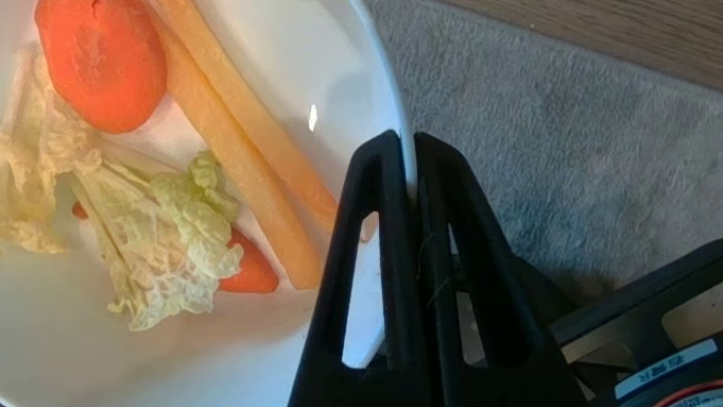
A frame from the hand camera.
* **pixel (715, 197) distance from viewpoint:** 0.744m.
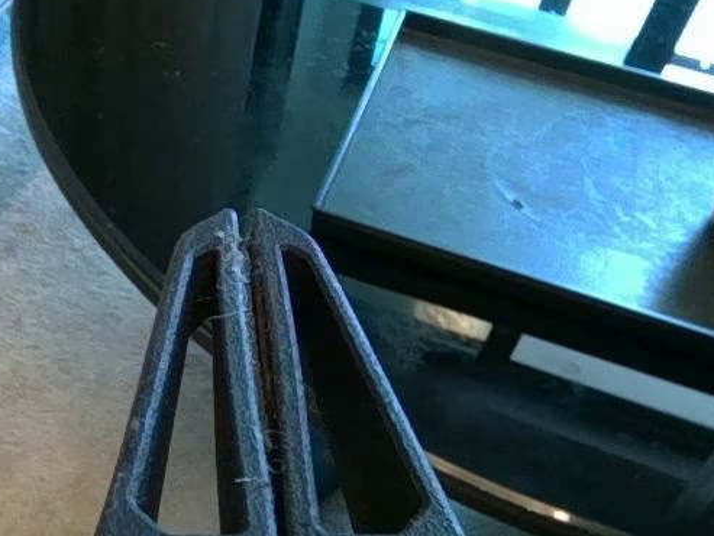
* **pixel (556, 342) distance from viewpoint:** 0.539m.
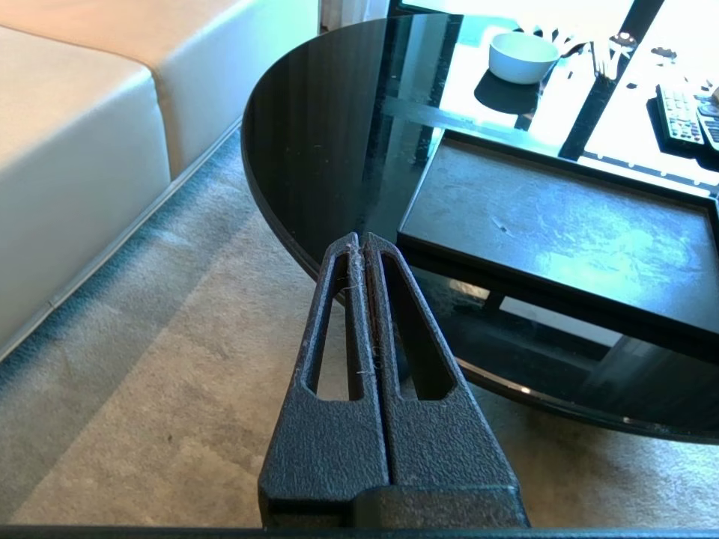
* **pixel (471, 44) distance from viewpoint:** 0.988m.
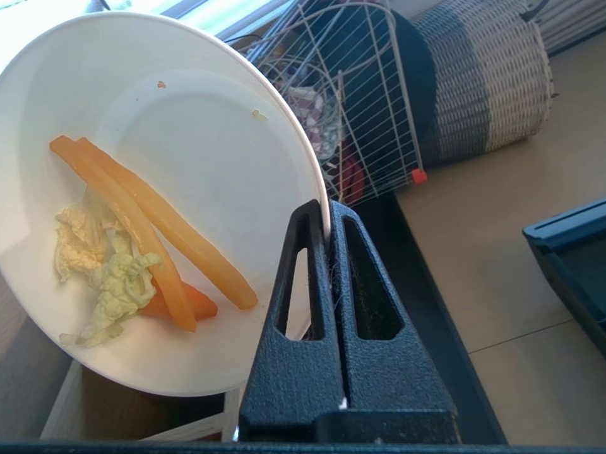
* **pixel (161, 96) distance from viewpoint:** 0.149m.
